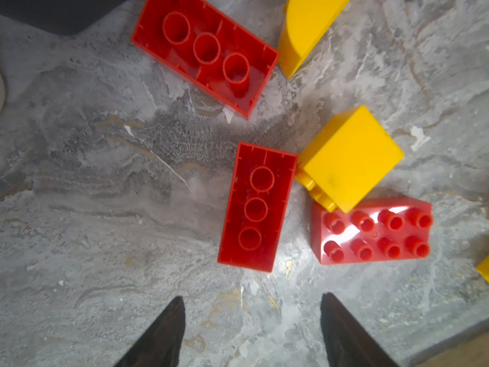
Suppose the robot is aiming for the upturned red brick seen at 258,206 but is positioned above the yellow brick seen at 349,158 by mistake. To fix this, should it move left or right? Left
If motion from the upturned red brick seen at 258,206's position to the yellow brick seen at 349,158's position continued one more equal step, would it end up to the right or left of the yellow brick seen at 349,158? Right
